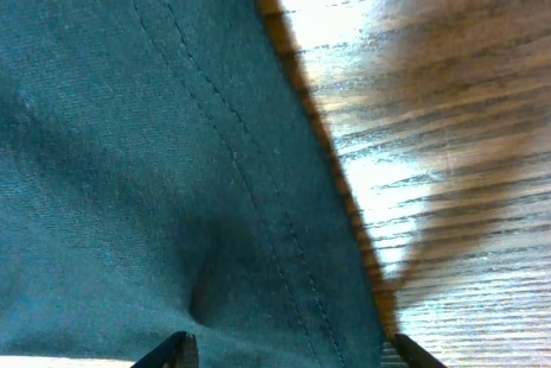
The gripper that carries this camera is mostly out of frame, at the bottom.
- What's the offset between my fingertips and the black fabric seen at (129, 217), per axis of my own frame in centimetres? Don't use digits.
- four centimetres left, three centimetres up, two centimetres forward
